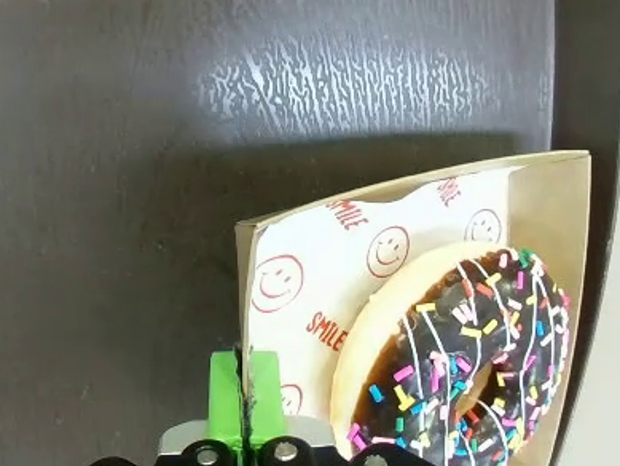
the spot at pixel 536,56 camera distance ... 206 mm
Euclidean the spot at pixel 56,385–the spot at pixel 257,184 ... 115 mm
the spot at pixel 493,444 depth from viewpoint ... 184 mm
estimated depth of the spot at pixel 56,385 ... 211 mm
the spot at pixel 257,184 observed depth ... 201 mm
